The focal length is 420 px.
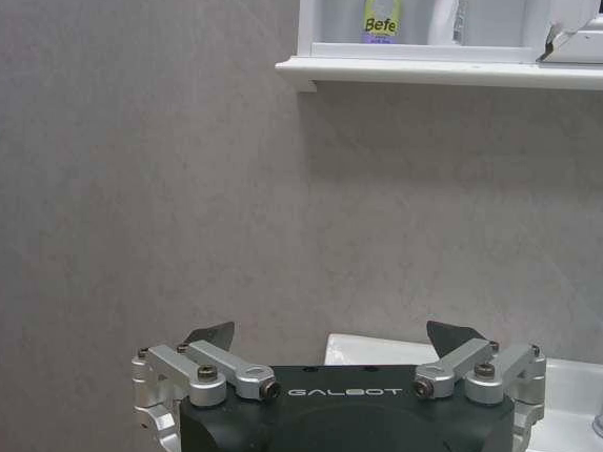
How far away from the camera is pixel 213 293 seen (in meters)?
0.673

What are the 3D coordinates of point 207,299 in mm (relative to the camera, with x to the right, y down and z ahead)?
(-152, 120, 676)

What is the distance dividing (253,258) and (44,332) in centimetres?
41.5

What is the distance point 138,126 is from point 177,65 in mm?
112

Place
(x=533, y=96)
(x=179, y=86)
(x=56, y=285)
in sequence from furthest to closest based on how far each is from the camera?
(x=56, y=285) > (x=179, y=86) > (x=533, y=96)

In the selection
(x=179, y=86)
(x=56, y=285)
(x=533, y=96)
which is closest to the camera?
(x=533, y=96)

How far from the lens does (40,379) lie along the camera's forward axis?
75.7 centimetres

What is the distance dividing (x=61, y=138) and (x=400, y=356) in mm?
629

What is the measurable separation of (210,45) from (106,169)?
0.256 m

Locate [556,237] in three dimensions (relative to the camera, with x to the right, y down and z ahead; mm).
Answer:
(353, 15, 563)

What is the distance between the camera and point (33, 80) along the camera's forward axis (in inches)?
26.17

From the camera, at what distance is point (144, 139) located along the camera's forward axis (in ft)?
2.134

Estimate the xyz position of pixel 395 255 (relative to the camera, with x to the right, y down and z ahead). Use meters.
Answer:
(0.139, 0.045, 0.609)

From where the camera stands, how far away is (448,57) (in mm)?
461

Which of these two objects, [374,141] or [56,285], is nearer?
[374,141]

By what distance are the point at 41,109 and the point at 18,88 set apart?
50mm

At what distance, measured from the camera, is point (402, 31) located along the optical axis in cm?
55.5

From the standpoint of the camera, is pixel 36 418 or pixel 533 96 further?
pixel 36 418

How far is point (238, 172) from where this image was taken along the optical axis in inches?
24.98

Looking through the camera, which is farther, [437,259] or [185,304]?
[185,304]

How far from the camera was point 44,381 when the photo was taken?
2.479 feet

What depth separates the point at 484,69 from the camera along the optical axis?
446 millimetres

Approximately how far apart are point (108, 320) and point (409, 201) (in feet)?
1.768
